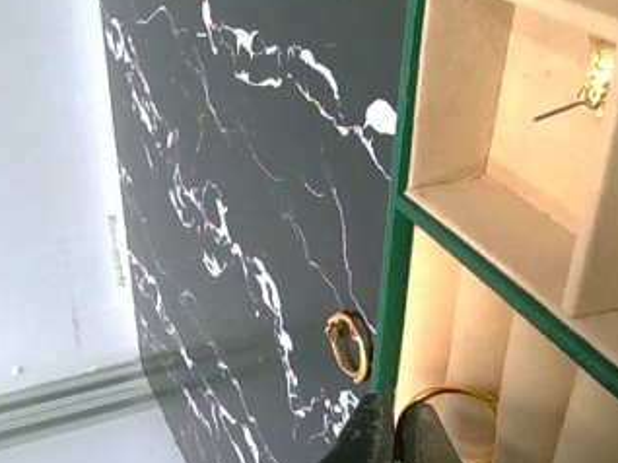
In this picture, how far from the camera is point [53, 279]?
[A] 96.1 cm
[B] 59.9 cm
B
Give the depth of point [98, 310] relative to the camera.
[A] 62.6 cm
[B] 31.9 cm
A
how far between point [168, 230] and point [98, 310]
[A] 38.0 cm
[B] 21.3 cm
B
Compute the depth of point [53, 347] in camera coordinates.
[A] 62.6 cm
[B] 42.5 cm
A
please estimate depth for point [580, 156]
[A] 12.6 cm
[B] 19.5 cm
A
